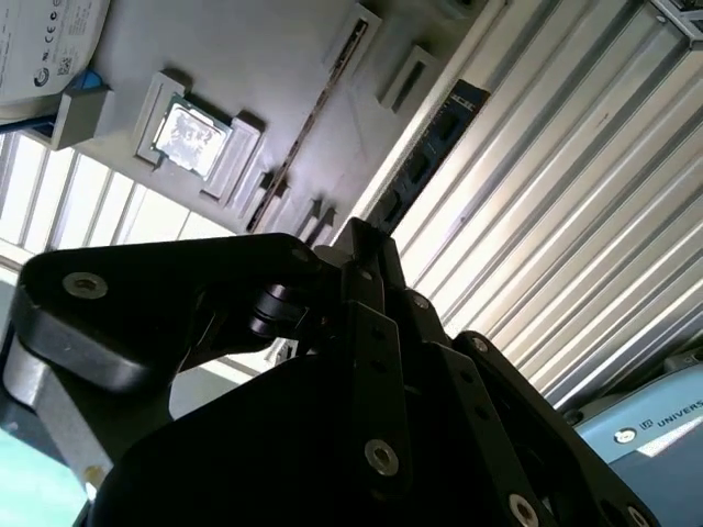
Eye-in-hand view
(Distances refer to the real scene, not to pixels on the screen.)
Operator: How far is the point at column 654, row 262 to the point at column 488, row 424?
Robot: around 12.0 in
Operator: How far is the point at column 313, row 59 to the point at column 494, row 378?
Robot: around 8.0 in
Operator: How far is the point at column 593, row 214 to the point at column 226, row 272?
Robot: around 11.0 in
